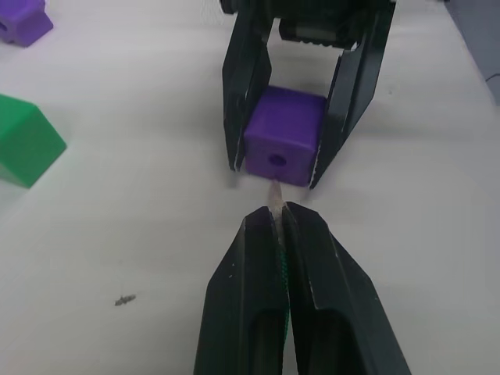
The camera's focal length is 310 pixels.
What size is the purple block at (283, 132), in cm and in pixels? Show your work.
True size ≈ 4.1 cm
Edges: (272, 179), (293, 91)
Apparent size = √((293 − 272)² + (179 − 91)²) = 90 px
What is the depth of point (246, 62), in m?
0.125
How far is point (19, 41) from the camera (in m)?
0.221
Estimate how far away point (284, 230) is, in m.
0.083
